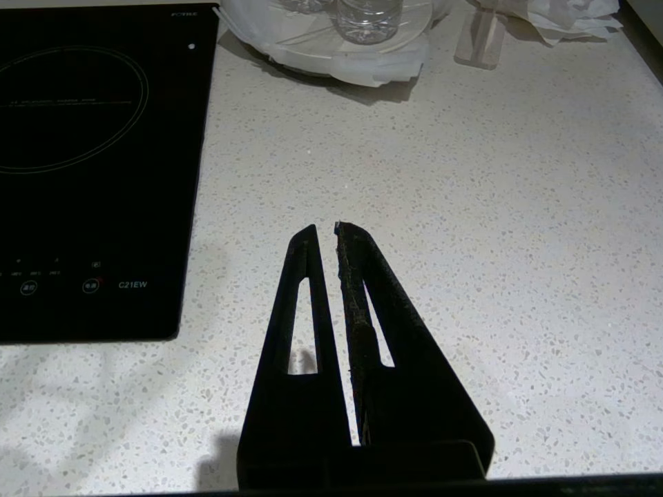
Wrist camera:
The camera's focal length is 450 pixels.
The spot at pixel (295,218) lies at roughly 0.371 metres from the camera.
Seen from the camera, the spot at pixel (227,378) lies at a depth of 0.296 metres.
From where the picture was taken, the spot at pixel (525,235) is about 0.375 metres away.
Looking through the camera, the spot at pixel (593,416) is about 0.299 metres away.
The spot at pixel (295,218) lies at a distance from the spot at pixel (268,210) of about 0.025 metres.
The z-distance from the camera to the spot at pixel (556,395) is 0.304 metres.
